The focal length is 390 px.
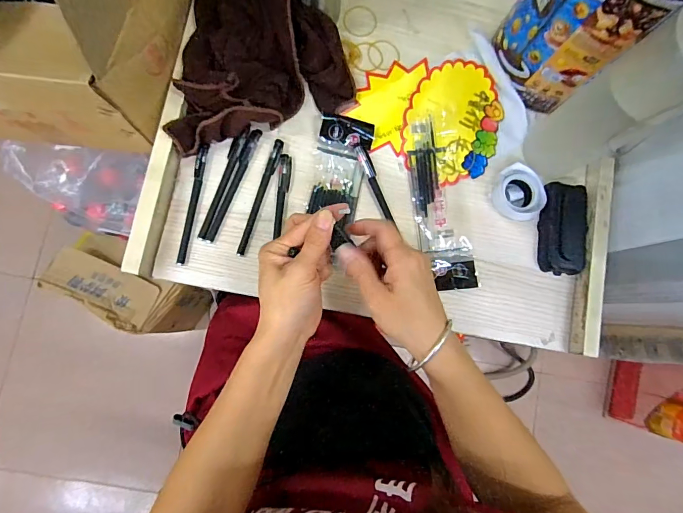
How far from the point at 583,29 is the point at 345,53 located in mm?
248

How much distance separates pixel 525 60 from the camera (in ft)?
1.418

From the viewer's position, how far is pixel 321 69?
0.450 m

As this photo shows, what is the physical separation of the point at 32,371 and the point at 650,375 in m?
1.649

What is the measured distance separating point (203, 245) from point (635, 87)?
17.11 inches

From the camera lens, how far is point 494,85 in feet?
1.567

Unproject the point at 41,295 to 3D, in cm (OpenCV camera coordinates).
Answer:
(-82.5, 10.8, 106.3)

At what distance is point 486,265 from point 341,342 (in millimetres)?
210

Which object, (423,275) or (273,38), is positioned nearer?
(423,275)

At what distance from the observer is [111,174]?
1.986 feet

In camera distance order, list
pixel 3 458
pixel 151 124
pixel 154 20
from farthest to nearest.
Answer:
pixel 3 458 → pixel 151 124 → pixel 154 20

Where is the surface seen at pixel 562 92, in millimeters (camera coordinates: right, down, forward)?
(250, -185, 442)

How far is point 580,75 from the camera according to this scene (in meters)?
0.410

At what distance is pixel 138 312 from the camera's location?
784 millimetres

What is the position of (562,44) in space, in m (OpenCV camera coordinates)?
(0.220, -0.210, 0.390)

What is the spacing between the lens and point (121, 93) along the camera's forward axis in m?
0.370

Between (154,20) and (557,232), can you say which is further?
(557,232)

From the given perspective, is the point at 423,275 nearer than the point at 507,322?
Yes

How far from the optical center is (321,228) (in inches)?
13.18

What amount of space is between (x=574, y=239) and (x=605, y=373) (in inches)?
35.49

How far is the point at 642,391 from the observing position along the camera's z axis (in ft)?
3.430

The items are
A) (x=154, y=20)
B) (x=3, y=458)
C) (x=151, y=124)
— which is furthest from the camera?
(x=3, y=458)
